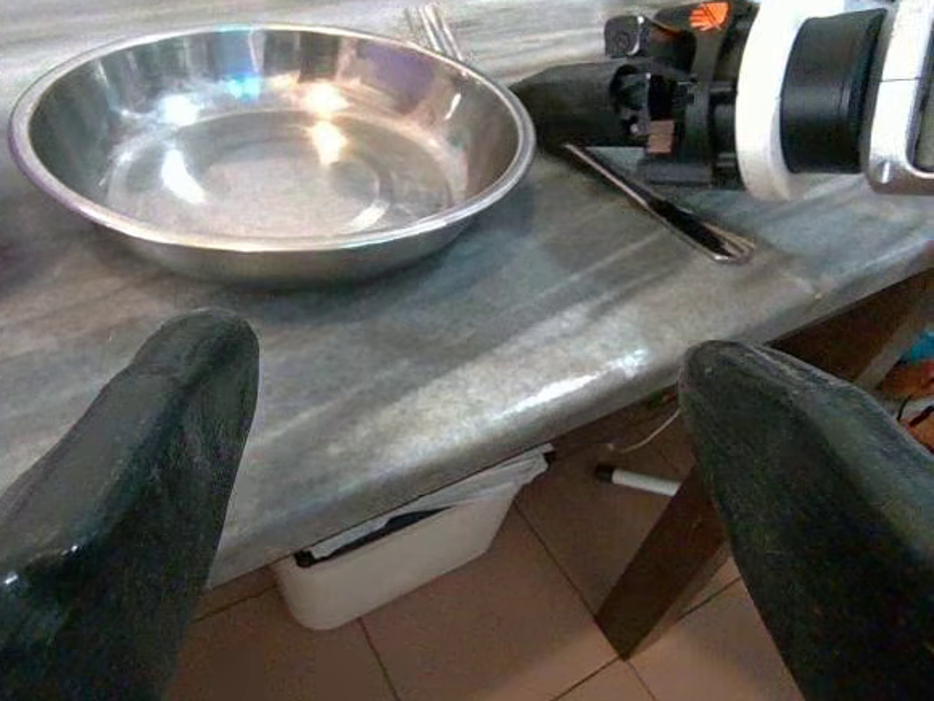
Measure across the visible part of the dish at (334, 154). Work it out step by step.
True size ≈ 14.9 cm
Edge pixels: (13, 154), (533, 154)
Size in the image = 533 − 13 = 520 px
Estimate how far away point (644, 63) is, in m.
0.214
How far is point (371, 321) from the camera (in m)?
0.185
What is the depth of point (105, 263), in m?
0.191
